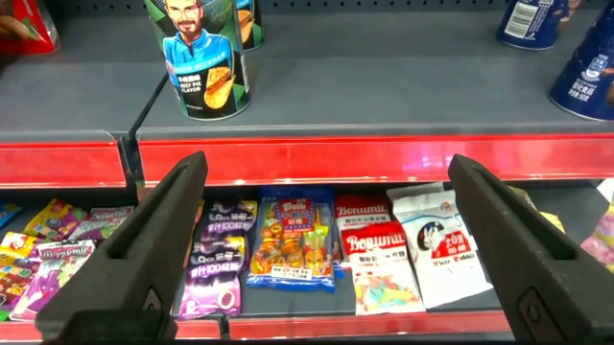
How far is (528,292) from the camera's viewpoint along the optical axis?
0.267 feet

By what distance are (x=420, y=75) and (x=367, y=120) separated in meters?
0.11

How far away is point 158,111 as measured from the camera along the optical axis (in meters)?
0.29

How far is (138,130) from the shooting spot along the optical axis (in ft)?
0.88

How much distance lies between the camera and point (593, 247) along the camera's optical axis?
23.92 inches

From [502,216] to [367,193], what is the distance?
66.4 cm

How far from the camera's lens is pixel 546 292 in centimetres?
7.5

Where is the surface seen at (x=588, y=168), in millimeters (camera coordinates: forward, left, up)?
(271, -246, 9)

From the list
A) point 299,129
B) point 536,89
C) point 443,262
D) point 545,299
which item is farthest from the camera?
point 443,262

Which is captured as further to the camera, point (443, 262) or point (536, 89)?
point (443, 262)

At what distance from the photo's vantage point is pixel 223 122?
0.27m

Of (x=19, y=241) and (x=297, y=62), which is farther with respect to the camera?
(x=19, y=241)

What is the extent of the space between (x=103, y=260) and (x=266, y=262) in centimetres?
53.6

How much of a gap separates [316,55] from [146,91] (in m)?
0.19

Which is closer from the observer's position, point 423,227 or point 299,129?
point 299,129

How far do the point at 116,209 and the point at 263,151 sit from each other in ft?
2.03

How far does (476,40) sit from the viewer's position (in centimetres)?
39.8

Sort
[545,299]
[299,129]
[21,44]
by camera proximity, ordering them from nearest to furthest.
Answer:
1. [545,299]
2. [299,129]
3. [21,44]

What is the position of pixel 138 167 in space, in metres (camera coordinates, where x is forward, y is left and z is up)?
(0.277, 0.148, 0.010)

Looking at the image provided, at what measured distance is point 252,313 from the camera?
56.3cm

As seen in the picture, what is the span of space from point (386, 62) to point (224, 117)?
0.651ft

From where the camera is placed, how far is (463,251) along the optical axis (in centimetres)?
60.7

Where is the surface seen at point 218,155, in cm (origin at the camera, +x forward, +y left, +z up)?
(26.2, 7.3, 1.9)
